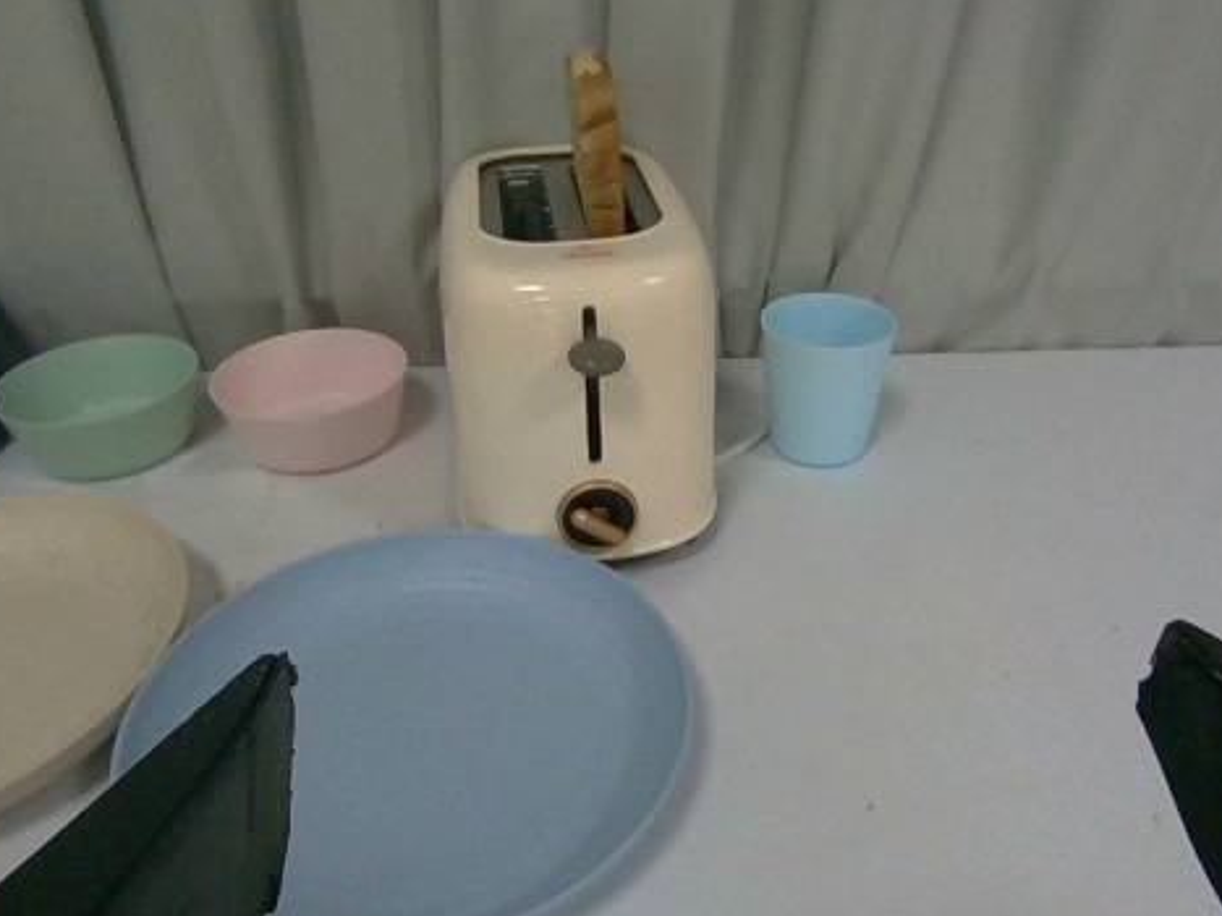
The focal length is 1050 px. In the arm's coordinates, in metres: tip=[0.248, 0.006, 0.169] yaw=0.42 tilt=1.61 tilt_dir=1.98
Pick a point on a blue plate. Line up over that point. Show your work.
Blue plate: pixel (490, 689)
Going straight down, the gripper lands: below the picture
Gap right in the picture ≈ -0.059 m
Gap up in the picture ≈ 0.274 m
Picture right, in the arm's axes = (cos(yaw), sin(yaw)) = (cos(0.42), sin(0.42)) = (0.913, 0.408)
Picture up, in the arm's axes = (-sin(yaw), cos(yaw)) = (-0.408, 0.913)
Move = gap right × picture right + gap up × picture up = -0.059 × (0.913, 0.408) + 0.274 × (-0.408, 0.913) = (-0.166, 0.226) m
Target = tip + move = (0.248, 0.006) + (-0.166, 0.226) = (0.082, 0.232) m
Distance to move = √((-0.166)² + 0.226²) = 0.280 m
Lined up before the move (within 0.02 m)? 0.280 ≥ 0.02, so no
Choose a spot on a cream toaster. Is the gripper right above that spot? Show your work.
Cream toaster: pixel (582, 341)
Going straight down, the gripper lands: below the picture
Gap right in the picture ≈ -0.015 m
Gap up in the picture ≈ 0.341 m
Picture right, in the arm's axes = (cos(yaw), sin(yaw)) = (cos(0.42), sin(0.42)) = (0.913, 0.408)
Picture up, in the arm's axes = (-sin(yaw), cos(yaw)) = (-0.408, 0.913)
Move = gap right × picture right + gap up × picture up = -0.015 × (0.913, 0.408) + 0.341 × (-0.408, 0.913) = (-0.153, 0.305) m
Target = tip + move = (0.248, 0.006) + (-0.153, 0.305) = (0.095, 0.311) m
Distance to move = √((-0.153)² + 0.305²) = 0.341 m
Lined up (within 0.02 m)? 0.341 ≥ 0.02, so no
